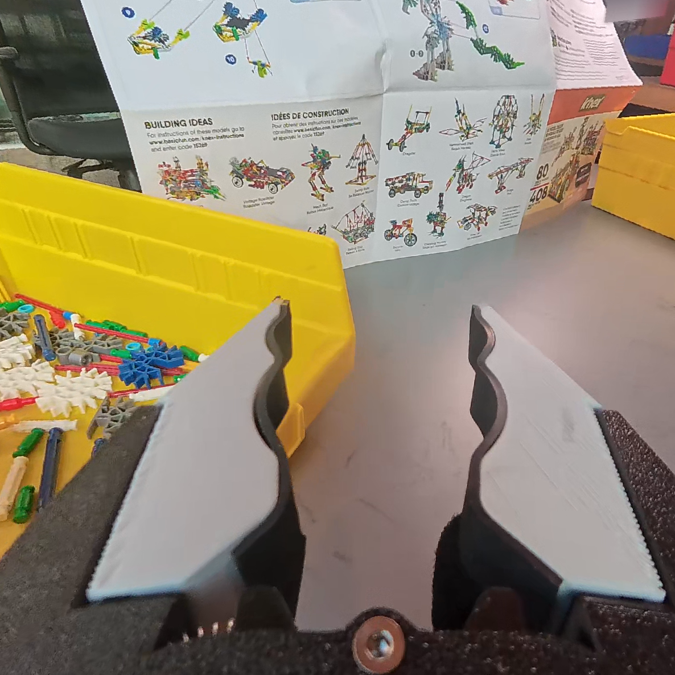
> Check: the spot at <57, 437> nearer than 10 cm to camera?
no
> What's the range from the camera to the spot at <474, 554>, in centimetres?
7.3 cm
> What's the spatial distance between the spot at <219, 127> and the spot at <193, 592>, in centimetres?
30.5 cm
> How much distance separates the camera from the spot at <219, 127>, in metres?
0.311 m
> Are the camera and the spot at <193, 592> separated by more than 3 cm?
yes
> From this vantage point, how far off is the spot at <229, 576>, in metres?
0.065 m
